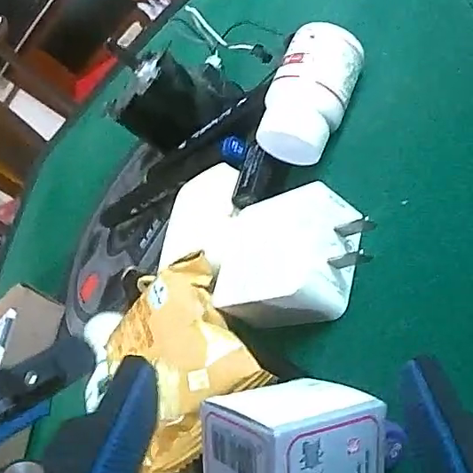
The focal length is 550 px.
If the arm picks up the bottle at (310, 85) and sets it down on the packet at (190, 351), is its sideways motion in the image rightward? -> No
If this picture were rotated 90 degrees clockwise, which of the charger or the packet at (190, 351) would be further left? -> The packet
If this photo were flipped left to right, would the bottle at (310, 85) appear to the left or right of the packet at (190, 351)? -> Left
Sorting by position in the frame with the lowest in the image listed first, which of the charger or the packet at (190, 351) comes first? -> The packet
